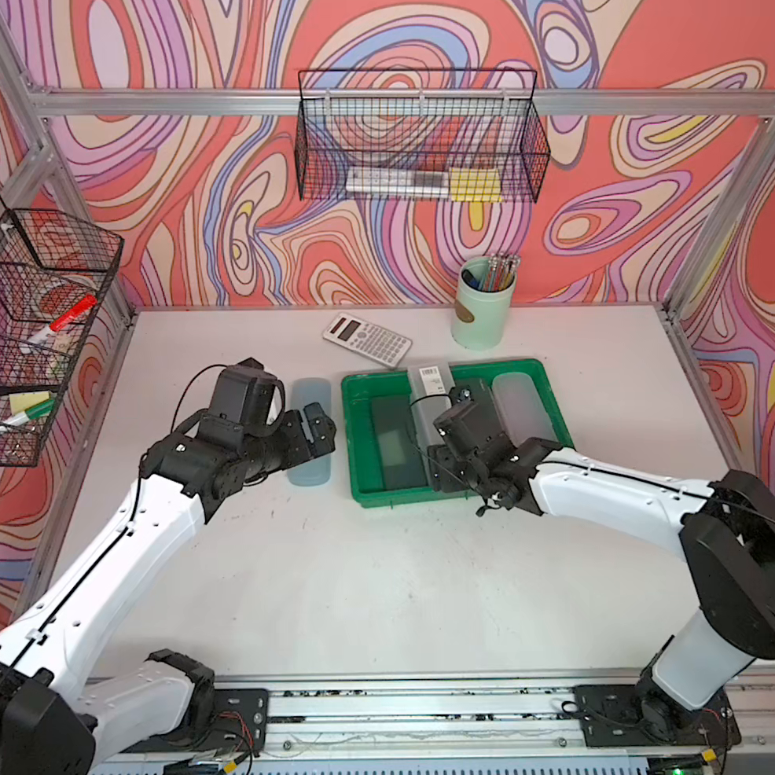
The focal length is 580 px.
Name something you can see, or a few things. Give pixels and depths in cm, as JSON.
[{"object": "aluminium base rail", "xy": [337, 740], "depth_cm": 74.0}, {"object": "white calculator", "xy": [383, 346], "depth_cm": 115.0}, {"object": "clear box in basket", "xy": [422, 181], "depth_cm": 83.6}, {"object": "pens in cup", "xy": [501, 269], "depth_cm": 106.3}, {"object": "pale green pen cup", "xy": [480, 319], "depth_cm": 109.3}]
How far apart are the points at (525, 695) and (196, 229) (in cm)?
96.4
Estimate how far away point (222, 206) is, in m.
1.08
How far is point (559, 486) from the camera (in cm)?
60.1
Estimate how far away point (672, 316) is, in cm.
127.3
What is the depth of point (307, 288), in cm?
123.2
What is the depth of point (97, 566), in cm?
46.0
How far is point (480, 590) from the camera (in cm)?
86.0
